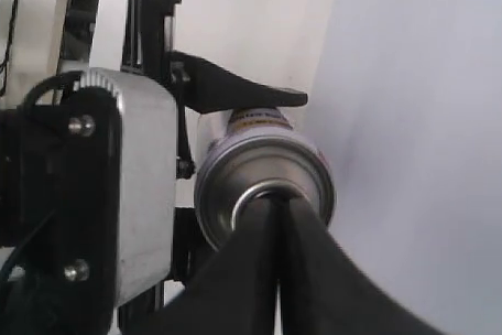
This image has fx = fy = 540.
Operator: lateral offset of the spray can from the gripper fingers? Answer in metres. Format: JSON Use signs: + is right.
Robot: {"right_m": -0.008}
Operator: What's the depth to the spray can? Answer in metres. Format: JSON
Robot: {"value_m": 0.235}
